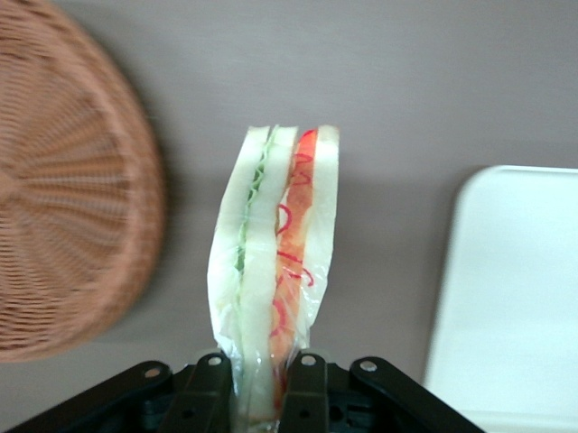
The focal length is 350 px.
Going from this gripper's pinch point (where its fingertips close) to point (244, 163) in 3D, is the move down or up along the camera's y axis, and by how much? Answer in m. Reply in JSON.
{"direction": "up", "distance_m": 0.078}

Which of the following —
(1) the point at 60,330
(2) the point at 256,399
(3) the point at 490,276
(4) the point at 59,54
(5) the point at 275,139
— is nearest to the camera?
(2) the point at 256,399

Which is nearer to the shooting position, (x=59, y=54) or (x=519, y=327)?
(x=59, y=54)

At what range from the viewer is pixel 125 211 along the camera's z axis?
0.955 feet

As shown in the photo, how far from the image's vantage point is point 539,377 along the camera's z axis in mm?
339

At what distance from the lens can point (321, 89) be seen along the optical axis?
278mm

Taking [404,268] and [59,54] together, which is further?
[404,268]

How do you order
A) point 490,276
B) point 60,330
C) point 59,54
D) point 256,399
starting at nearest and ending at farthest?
1. point 256,399
2. point 59,54
3. point 60,330
4. point 490,276

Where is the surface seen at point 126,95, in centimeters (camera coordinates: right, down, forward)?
(-11.1, -8.5, 23.5)

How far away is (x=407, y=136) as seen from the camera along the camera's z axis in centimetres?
28.5

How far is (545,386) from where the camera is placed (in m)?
0.34

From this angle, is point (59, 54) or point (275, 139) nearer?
point (275, 139)

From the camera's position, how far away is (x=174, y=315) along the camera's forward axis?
0.33 metres

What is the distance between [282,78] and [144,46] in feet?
0.36

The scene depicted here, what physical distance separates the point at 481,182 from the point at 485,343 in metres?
0.16

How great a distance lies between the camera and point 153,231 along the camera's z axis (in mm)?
258

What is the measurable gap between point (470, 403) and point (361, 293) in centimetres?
16.5

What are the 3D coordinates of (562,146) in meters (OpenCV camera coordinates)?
(0.221, -0.061, 0.284)

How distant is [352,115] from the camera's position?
282 mm

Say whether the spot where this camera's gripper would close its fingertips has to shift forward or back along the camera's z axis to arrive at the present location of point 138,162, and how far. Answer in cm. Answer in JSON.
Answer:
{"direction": "forward", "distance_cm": 8.1}

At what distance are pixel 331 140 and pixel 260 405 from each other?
11.3cm

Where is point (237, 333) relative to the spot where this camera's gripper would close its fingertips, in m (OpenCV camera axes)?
(-0.006, -0.014, -0.043)

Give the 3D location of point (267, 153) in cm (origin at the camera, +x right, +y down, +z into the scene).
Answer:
(-1.0, -3.0, 15.5)

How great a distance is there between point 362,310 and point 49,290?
28.8 cm

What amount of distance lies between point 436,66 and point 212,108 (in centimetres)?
18.0

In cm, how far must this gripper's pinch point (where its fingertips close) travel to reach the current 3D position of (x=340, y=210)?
16.2

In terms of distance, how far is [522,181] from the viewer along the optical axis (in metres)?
0.29
